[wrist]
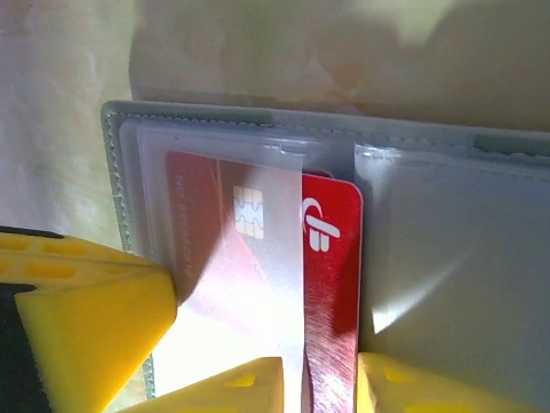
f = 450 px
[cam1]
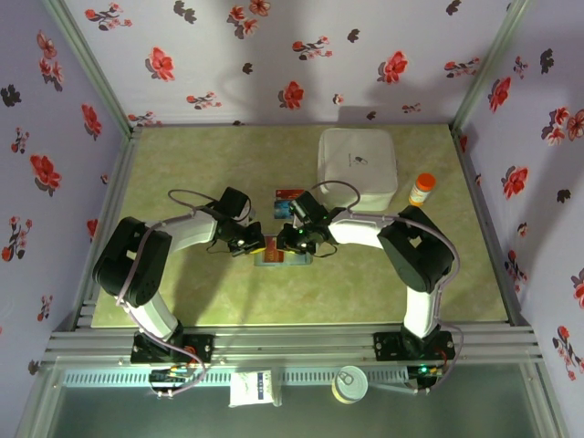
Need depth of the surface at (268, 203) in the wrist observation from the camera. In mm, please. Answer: In camera coordinates, the surface at (268, 203) in the wrist observation has a depth of 97 mm.
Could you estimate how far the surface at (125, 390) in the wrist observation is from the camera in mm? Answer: The picture puts the surface at (125, 390) in the wrist observation at a depth of 189 mm.
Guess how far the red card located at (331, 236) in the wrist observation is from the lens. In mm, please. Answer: Seen from the camera, the red card located at (331, 236) in the wrist observation lies at a depth of 88 mm.
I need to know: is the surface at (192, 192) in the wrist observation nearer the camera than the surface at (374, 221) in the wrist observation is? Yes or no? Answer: no
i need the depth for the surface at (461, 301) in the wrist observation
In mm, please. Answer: Judging by eye, the surface at (461, 301) in the wrist observation is 77 mm from the camera.
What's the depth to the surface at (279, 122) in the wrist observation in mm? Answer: The surface at (279, 122) in the wrist observation sits 95 mm from the camera.
